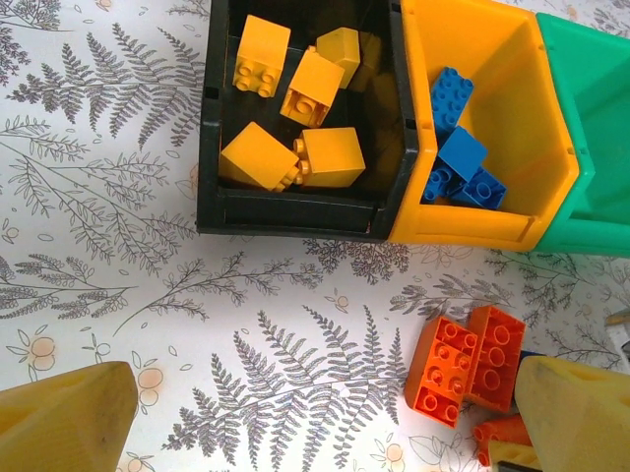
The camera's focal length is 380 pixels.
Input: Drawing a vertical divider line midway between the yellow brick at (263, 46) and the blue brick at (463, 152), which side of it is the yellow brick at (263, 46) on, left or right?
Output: left
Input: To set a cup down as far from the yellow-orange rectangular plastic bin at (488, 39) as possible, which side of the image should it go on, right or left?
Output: left
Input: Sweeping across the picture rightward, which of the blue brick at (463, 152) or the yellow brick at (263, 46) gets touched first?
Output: the yellow brick
